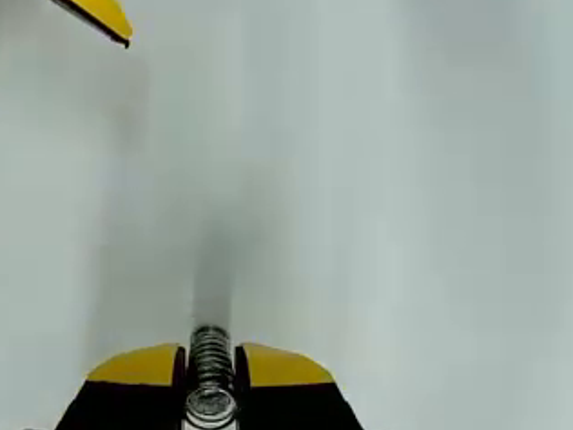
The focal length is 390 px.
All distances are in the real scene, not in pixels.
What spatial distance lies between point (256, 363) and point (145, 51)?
0.141 m

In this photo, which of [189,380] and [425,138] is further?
[425,138]

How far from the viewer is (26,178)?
0.141 meters

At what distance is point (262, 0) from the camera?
17.0cm

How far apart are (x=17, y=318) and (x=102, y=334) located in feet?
0.137

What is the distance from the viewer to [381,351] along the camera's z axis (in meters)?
0.169

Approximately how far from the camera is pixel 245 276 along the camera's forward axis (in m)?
0.158

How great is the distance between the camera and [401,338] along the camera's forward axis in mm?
171

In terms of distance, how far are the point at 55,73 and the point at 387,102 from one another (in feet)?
0.527

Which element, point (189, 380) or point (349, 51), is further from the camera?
point (349, 51)

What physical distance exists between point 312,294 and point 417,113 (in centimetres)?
10.1

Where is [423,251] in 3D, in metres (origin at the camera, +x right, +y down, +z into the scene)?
(0.066, 0.018, 0.176)

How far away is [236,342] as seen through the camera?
0.155 metres

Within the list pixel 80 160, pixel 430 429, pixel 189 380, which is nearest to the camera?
pixel 189 380

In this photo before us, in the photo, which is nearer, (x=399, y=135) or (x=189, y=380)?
(x=189, y=380)

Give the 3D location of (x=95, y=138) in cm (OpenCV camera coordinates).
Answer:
(-8.2, -3.3, 14.9)

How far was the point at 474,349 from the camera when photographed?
0.590 feet

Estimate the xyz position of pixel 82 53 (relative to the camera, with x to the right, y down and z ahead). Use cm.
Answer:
(-9.3, -7.6, 15.0)

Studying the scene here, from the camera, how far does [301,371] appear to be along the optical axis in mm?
94

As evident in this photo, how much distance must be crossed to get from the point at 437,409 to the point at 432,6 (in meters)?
0.219

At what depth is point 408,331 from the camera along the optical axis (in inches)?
6.77

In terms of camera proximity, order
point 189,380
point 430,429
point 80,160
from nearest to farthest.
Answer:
1. point 189,380
2. point 80,160
3. point 430,429

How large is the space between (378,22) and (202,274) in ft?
0.504
